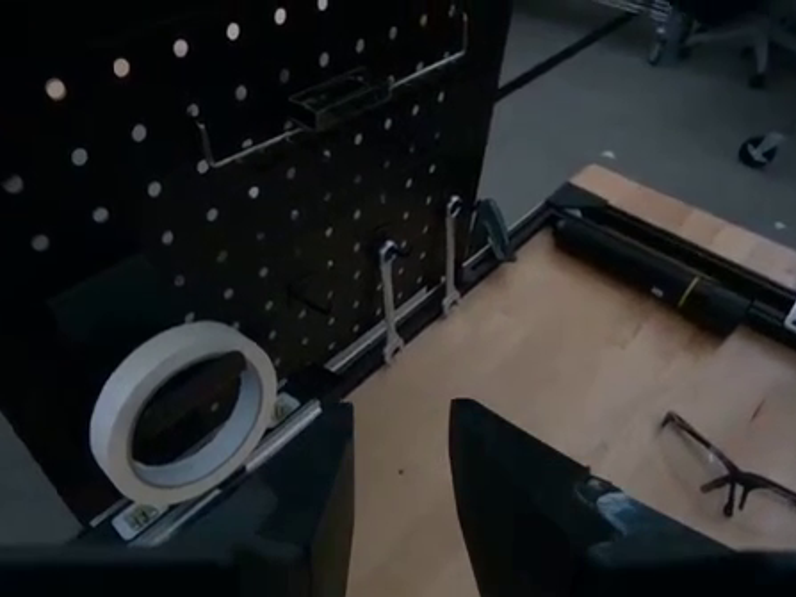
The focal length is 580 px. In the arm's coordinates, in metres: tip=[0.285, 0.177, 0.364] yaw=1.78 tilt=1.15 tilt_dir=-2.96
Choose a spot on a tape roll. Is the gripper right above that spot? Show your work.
Tape roll: at (187, 414)
Spot straight below the gripper: below the picture
Offset right in the picture ≈ -0.083 m
Offset up in the picture ≈ 0.118 m
Picture right, in the arm's axes = (cos(yaw), sin(yaw)) = (cos(1.78), sin(1.78)) = (-0.208, 0.978)
Picture up, in the arm's axes = (-sin(yaw), cos(yaw)) = (-0.978, -0.208)
Move = offset right × picture right + offset up × picture up = -0.083 × (-0.208, 0.978) + 0.118 × (-0.978, -0.208) = (-0.098, -0.106) m
Target = tip + move = (0.285, 0.177) + (-0.098, -0.106) = (0.187, 0.071) m
Length of the move = √((-0.098)² + (-0.106)²) = 0.144 m
Lined up (within 0.02 m)? 0.144 ≥ 0.02, so no
